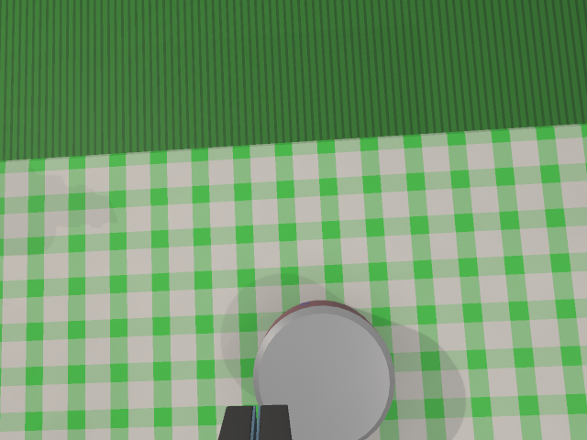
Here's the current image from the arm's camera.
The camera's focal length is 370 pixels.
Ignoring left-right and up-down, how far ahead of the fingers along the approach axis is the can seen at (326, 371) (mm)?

78mm

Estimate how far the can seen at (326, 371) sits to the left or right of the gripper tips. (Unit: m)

right by 0.033m

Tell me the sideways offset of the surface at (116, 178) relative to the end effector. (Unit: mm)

left by 113mm

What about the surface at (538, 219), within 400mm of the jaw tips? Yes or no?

yes

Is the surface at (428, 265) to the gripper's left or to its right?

right

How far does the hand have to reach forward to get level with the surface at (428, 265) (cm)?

13.3cm

